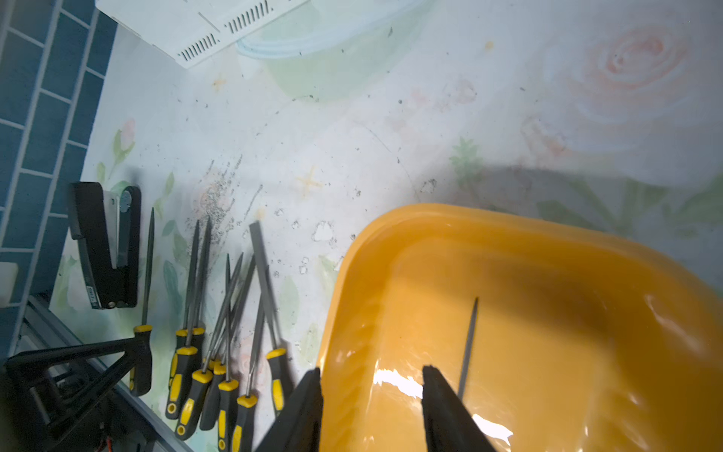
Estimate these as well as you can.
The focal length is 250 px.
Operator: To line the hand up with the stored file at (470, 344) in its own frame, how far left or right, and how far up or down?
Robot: Right 7.1 cm, down 5.2 cm
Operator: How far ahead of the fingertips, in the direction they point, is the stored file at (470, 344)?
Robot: Around 6.2 cm
